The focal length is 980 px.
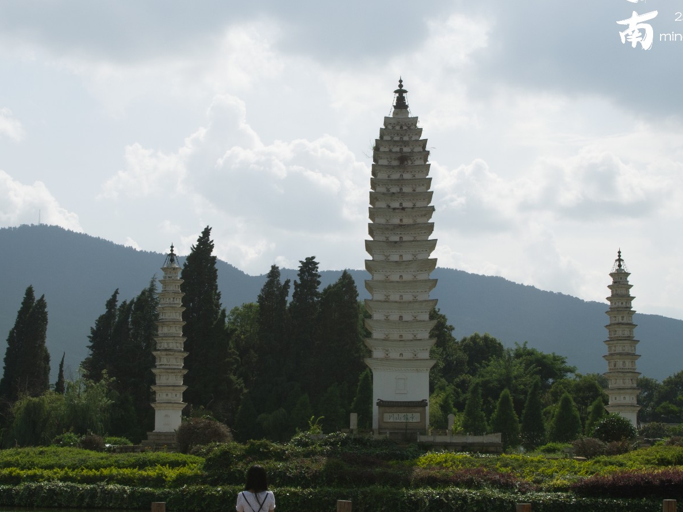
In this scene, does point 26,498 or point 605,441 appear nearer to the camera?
point 26,498

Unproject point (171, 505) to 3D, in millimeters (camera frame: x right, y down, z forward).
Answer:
(-5337, 7817, 30727)

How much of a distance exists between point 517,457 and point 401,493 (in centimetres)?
986

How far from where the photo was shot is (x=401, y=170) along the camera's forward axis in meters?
57.5

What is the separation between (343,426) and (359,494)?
29.6 meters

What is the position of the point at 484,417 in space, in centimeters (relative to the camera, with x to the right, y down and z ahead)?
(941, 1060, 6407)

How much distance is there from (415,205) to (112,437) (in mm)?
21308

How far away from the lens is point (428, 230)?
187 ft

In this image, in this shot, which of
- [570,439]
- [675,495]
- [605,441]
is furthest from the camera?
[570,439]

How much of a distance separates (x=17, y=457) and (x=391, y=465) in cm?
1420

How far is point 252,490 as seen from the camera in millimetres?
10381

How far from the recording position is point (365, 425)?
58.6 m

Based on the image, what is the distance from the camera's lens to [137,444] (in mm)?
52916

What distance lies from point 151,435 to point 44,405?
5.75 meters

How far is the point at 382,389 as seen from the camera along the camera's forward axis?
55161 millimetres

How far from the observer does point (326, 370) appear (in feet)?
217

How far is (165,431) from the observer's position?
54.1m

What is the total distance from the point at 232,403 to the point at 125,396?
341 inches

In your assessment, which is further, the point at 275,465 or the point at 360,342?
the point at 360,342

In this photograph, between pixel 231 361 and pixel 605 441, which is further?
pixel 231 361

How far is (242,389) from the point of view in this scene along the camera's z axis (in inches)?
2557

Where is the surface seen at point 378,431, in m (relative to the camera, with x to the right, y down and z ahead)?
(1.94, 9.33, 51.88)

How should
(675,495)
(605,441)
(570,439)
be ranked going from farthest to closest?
1. (570,439)
2. (605,441)
3. (675,495)
